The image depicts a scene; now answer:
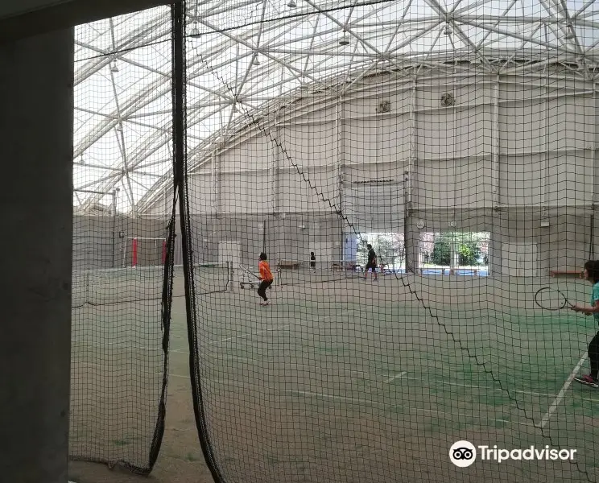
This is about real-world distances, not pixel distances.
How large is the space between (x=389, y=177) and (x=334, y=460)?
22.7 meters

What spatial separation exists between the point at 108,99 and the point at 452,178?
1588 cm

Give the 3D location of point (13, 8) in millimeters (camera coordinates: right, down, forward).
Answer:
(-1109, -903, 2047)

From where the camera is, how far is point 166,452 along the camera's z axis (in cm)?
412

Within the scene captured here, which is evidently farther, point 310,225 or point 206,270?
point 310,225

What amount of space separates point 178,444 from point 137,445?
0.33 metres

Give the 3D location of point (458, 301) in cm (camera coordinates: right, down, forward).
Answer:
(451, 170, 1498)

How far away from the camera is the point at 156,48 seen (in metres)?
7.11

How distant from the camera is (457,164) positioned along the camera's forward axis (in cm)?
2525

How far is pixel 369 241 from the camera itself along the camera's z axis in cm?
2688

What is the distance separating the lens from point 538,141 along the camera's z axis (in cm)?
2270

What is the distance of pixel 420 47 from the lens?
914 inches

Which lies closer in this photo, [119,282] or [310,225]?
[119,282]

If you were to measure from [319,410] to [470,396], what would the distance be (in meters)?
1.77

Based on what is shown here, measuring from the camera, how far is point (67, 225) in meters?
2.61

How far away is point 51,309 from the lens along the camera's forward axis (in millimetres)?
2510

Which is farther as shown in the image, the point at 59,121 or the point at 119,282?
the point at 119,282

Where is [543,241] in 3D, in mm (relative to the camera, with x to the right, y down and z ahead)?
(10431, 17, 22625)

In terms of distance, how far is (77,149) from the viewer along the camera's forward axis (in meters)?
20.1

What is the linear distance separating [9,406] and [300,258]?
26.4 meters

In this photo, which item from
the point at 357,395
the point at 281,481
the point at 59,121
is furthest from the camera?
the point at 357,395

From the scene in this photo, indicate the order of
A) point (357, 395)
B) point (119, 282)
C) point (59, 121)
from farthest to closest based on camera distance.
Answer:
1. point (119, 282)
2. point (357, 395)
3. point (59, 121)

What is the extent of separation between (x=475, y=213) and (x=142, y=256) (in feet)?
52.8
